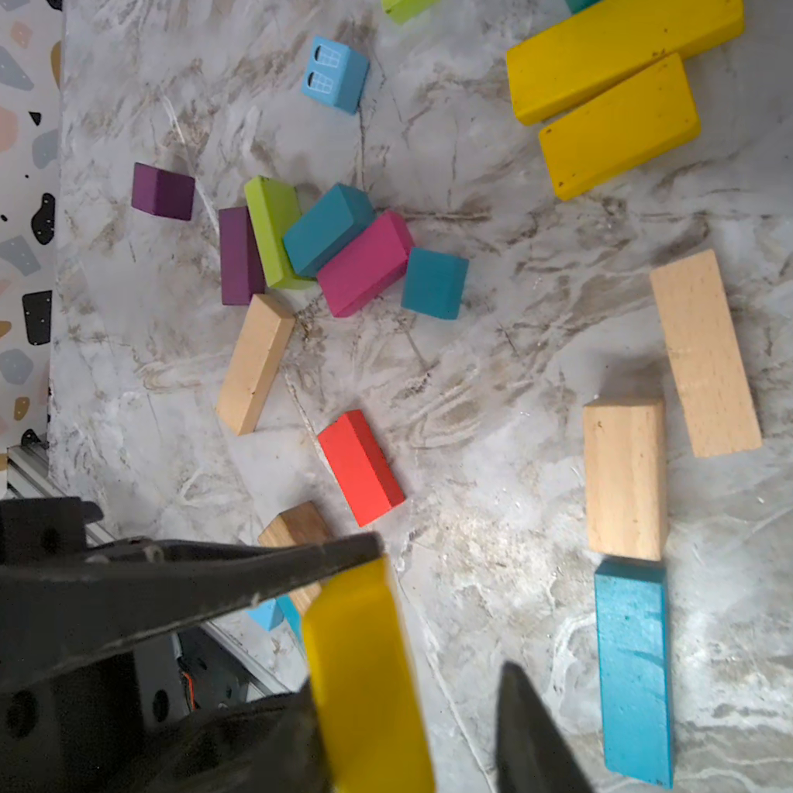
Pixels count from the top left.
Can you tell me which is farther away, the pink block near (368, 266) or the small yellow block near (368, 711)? pink block
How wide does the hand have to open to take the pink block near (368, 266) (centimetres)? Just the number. 3.2
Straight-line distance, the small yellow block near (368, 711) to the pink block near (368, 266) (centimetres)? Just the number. 24.1
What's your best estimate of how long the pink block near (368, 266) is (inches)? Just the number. 2.5
